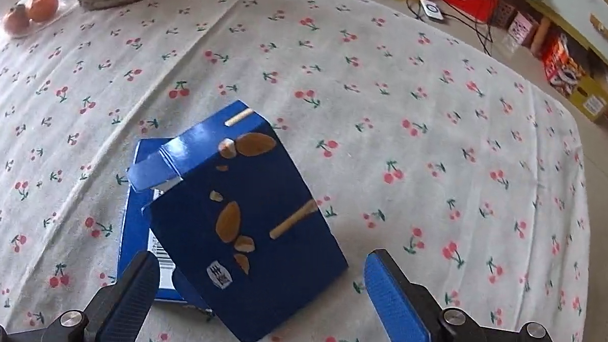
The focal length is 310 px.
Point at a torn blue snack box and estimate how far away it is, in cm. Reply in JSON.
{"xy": [236, 218], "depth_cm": 13.8}
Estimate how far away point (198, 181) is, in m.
0.132
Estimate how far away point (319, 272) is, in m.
0.154
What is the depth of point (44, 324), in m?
0.143
